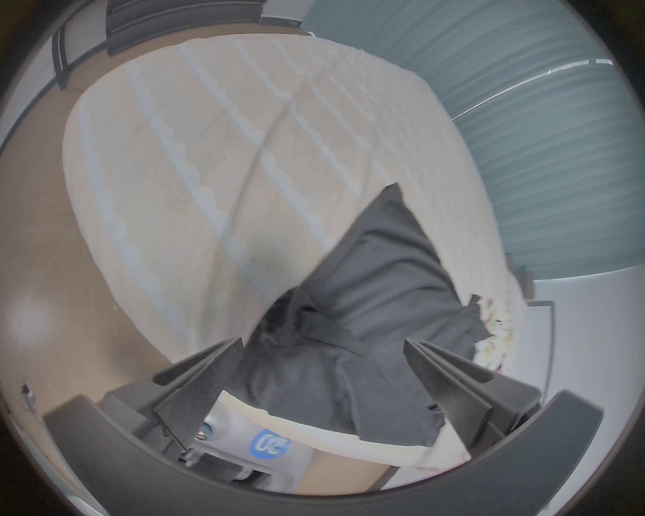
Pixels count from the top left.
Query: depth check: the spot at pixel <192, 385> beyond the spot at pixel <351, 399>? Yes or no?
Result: No
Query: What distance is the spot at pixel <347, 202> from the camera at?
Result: 20.6 cm
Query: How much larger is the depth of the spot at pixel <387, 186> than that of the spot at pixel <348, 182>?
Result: 3.4 cm
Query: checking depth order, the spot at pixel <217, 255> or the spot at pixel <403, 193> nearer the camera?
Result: The spot at pixel <217, 255>
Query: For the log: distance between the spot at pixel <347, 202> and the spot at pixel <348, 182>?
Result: 2.9 cm
